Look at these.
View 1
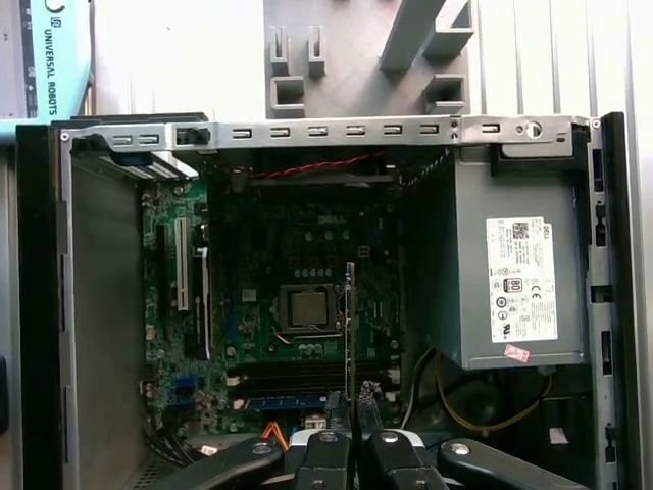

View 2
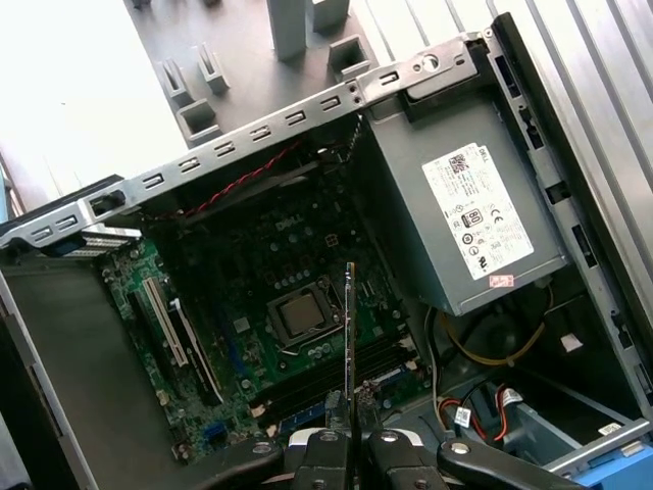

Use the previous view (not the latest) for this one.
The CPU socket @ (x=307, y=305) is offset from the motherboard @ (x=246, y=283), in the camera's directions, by 5.9 cm to the right, 2.1 cm down and 0.3 cm back.
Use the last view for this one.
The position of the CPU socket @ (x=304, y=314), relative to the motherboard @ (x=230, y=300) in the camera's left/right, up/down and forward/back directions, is 7.0 cm to the right, 1.2 cm down and 0.4 cm back.
